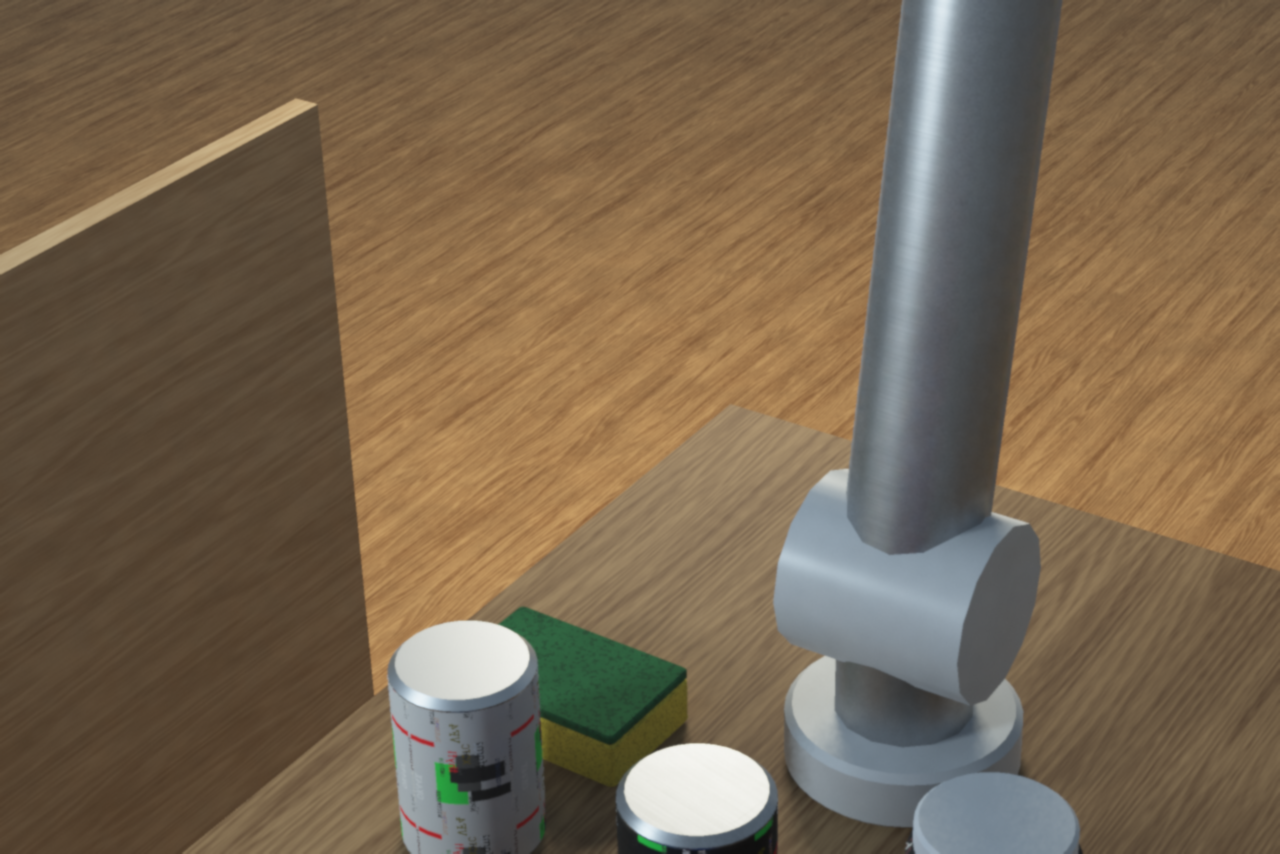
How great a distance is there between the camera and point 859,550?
1.245 metres

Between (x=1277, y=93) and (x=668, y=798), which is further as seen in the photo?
(x=1277, y=93)

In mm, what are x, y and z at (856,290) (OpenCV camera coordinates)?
(304, -191, 3517)

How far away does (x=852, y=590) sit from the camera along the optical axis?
124.3 centimetres

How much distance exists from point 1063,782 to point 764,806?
0.247 m

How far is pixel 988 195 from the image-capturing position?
45.94 inches

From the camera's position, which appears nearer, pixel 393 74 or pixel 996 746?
pixel 996 746

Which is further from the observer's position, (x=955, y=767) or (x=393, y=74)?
(x=393, y=74)

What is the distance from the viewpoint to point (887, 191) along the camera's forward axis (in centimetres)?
119.1

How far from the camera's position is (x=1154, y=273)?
3.540 metres

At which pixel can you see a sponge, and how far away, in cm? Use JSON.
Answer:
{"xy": [599, 697], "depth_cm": 133.0}

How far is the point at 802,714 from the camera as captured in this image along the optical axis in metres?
1.313

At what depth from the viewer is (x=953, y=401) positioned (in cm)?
120.4

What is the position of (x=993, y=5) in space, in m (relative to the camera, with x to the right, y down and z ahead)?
(0.160, -0.190, 1.132)

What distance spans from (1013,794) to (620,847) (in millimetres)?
180

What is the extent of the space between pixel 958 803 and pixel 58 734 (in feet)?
2.628

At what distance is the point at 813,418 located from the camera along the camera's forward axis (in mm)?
3215

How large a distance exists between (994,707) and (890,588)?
12.2 centimetres
